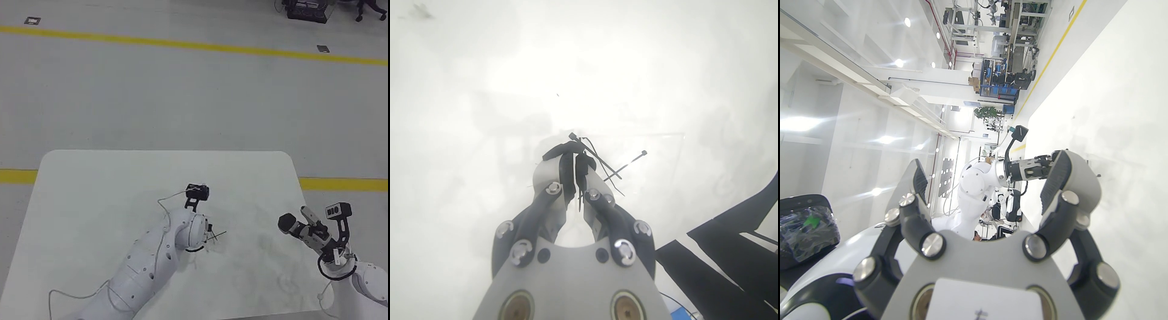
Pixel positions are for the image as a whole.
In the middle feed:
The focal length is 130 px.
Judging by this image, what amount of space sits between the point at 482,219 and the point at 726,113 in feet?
1.203

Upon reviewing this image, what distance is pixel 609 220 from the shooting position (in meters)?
0.075

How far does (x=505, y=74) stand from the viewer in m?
0.121

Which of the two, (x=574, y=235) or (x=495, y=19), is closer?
(x=495, y=19)

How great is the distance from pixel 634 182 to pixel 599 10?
19.9 cm

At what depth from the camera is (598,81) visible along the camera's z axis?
0.143 meters

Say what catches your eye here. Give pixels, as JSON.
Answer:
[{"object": "faint clear sheet", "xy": [663, 135]}]

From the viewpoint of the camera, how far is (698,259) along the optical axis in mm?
599

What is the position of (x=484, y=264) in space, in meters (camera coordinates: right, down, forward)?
(-0.122, 0.140, 0.179)

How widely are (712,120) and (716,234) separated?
0.704 m

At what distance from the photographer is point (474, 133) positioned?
129 millimetres

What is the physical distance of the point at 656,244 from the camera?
0.899 ft

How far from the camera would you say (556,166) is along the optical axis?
0.368 ft

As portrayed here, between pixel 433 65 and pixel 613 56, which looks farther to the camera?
pixel 613 56

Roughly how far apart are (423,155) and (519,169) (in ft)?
0.271

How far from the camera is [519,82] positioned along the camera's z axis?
0.126 m

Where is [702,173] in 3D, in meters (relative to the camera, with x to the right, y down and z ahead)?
(0.220, 0.025, 0.235)

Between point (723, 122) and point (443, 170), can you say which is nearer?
point (443, 170)
